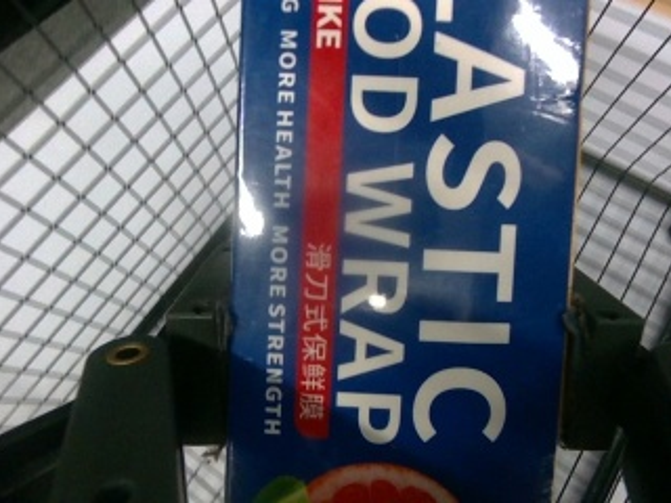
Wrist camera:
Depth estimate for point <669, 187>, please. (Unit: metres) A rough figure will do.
Roughly 0.23 metres.
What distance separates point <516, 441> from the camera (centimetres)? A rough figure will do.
Roughly 6 centimetres.
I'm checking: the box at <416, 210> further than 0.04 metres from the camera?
Yes.
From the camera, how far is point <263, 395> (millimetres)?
Roughly 62 millimetres.
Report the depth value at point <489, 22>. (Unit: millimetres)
Roughly 60 millimetres.
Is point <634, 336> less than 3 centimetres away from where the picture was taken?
No.
